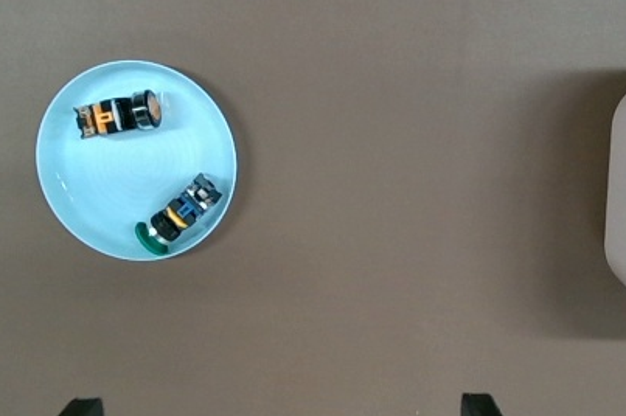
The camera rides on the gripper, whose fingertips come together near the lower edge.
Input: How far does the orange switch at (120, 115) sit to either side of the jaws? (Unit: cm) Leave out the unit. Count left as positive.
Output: 16.9
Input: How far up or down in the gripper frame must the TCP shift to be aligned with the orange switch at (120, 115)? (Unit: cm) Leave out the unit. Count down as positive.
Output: -8.6
